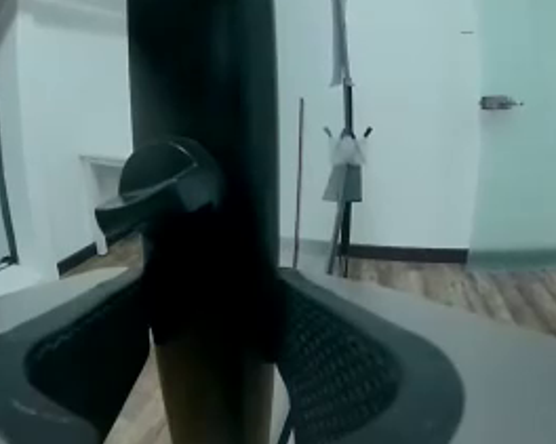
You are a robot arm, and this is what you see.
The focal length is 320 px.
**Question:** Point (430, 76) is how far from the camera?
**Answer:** Roughly 1.69 m.

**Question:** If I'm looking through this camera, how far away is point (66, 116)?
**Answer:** Point (66, 116) sits about 1.64 m away.

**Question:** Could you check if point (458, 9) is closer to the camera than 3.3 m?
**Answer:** Yes.

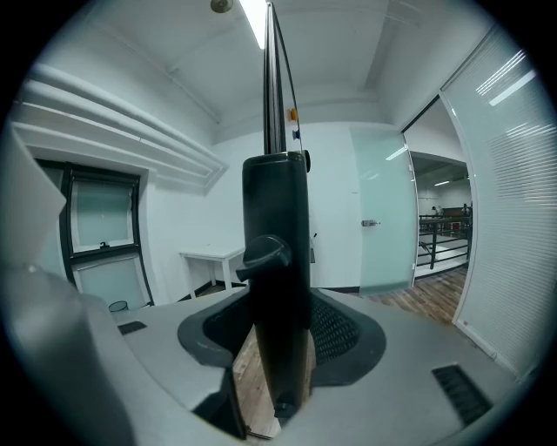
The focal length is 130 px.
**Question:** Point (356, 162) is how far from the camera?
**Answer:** Roughly 1.55 m.

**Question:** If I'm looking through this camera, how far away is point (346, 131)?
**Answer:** Point (346, 131) sits about 1.56 m away.

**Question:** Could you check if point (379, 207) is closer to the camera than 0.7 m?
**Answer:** No.

